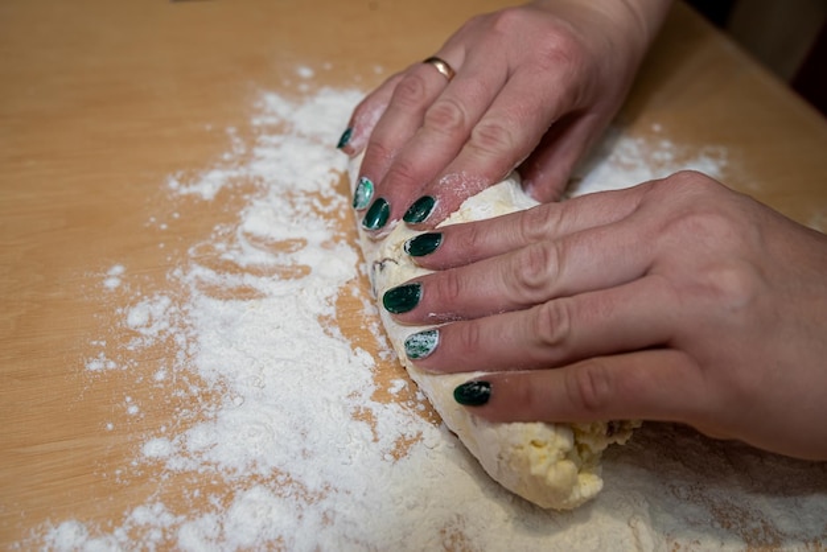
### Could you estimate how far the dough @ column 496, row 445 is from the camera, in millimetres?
404 millimetres.

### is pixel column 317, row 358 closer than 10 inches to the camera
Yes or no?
No.

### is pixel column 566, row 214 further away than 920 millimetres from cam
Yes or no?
No.

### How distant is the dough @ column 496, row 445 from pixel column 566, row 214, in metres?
0.113 metres.

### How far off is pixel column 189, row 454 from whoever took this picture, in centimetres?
43.1 centimetres.

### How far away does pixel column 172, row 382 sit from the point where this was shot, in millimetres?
457 millimetres.

